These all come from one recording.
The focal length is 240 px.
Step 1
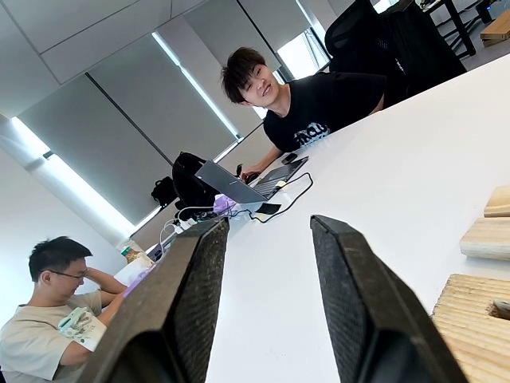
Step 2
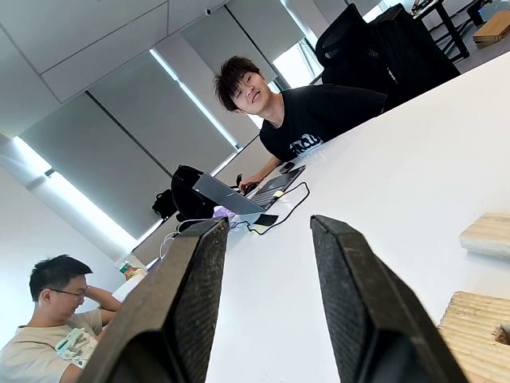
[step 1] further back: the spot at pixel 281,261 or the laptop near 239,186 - the laptop near 239,186
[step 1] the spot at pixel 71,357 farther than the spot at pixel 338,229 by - 0.724 meters
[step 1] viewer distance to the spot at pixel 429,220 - 0.295 meters
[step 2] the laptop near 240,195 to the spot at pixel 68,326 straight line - 0.934 meters
